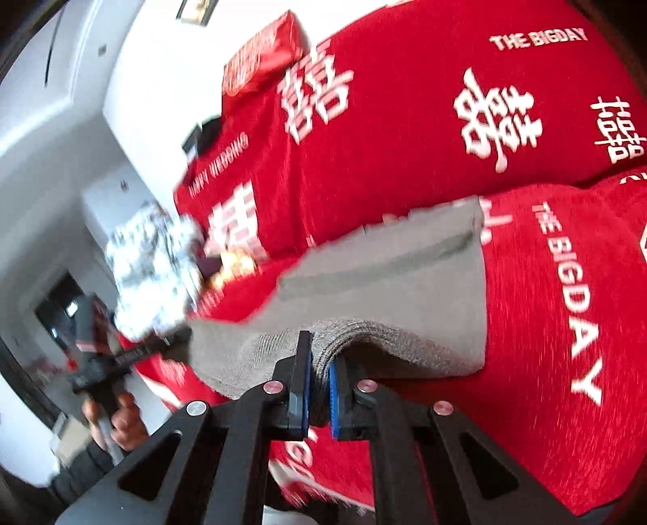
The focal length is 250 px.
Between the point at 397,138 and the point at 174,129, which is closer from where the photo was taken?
the point at 397,138

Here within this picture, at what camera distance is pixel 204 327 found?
0.27 metres

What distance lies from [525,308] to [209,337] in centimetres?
33.1

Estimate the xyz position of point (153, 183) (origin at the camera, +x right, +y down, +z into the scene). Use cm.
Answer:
(-126.9, -71.0, 153.8)

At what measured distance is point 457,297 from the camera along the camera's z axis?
240 millimetres

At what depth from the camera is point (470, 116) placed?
0.35 metres

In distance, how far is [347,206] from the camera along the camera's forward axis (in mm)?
610

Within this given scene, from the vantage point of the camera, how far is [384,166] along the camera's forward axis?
504 mm

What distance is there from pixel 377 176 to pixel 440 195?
15.1 cm

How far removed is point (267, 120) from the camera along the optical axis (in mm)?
657

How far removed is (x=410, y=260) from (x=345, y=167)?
330 millimetres

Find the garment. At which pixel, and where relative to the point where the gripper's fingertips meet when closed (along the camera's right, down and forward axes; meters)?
[388,275], offset (0.104, -0.036, 0.228)

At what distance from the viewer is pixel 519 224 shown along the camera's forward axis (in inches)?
10.93

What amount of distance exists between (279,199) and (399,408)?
28.68 inches

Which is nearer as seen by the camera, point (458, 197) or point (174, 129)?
point (458, 197)

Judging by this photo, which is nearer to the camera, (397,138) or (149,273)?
(397,138)

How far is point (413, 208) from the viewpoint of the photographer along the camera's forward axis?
0.53 meters

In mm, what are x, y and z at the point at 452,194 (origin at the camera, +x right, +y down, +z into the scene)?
(293, -176, 465)
